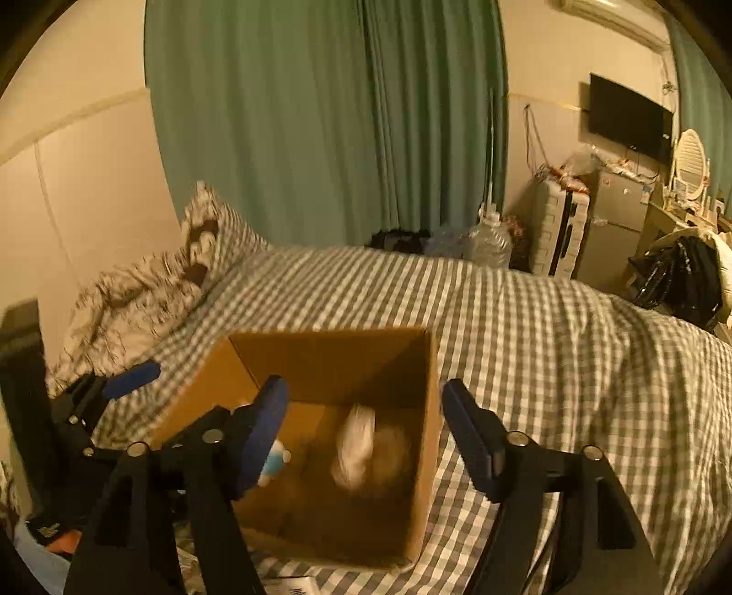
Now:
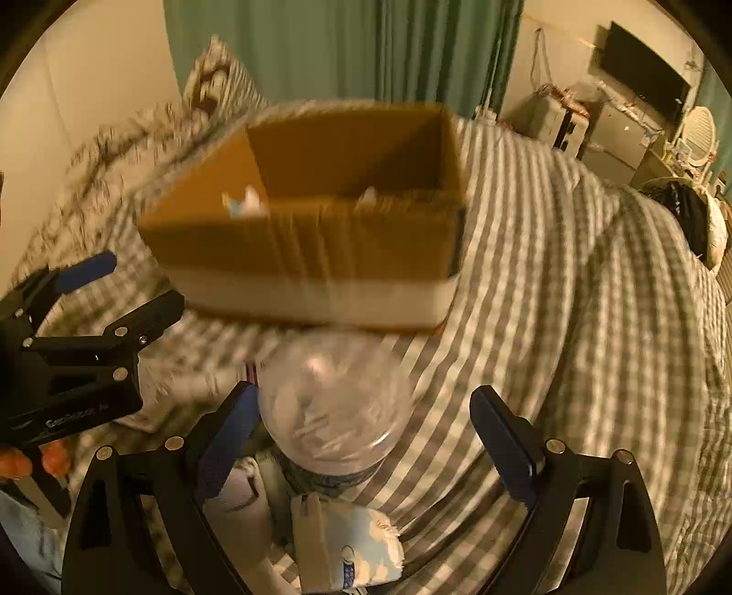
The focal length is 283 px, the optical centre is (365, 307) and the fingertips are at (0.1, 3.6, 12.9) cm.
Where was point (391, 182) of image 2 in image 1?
[379, 399]
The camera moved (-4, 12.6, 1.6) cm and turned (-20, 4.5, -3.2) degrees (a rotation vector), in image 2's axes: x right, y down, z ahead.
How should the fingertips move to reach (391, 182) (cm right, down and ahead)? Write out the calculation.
In image 1: (379, 399)
Lens distortion: too large to triangulate
Depth by eye ~ 28.2 cm
Right of the camera ~ 2.8 cm
Down from the camera ~ -13.4 cm
From the fingertips = (right, down, depth) - fingertips = (2.8, -13.4, 28.2) - (0.1, 3.6, 12.9) = (2.7, -17.0, 15.3) cm
Between the fingers? no
